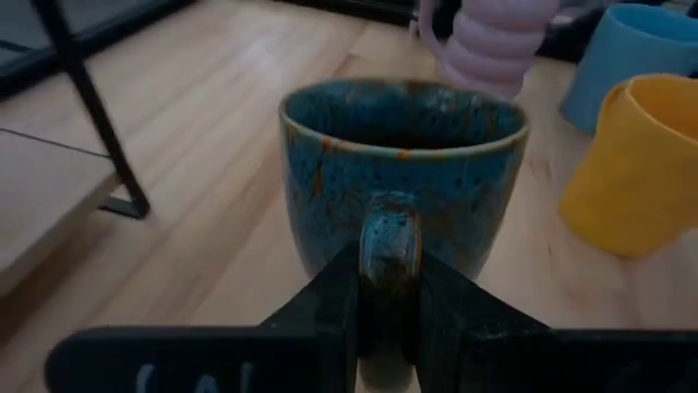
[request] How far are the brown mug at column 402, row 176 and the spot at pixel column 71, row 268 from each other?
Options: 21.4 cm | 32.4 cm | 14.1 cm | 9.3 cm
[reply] 21.4 cm
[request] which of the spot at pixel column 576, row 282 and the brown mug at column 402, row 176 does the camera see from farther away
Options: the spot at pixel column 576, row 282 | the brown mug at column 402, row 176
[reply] the spot at pixel column 576, row 282
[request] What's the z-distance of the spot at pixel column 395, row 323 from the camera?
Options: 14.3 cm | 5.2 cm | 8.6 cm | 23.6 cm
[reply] 8.6 cm
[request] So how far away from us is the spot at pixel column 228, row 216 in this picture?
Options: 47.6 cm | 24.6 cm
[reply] 24.6 cm
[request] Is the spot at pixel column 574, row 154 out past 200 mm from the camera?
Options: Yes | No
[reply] Yes
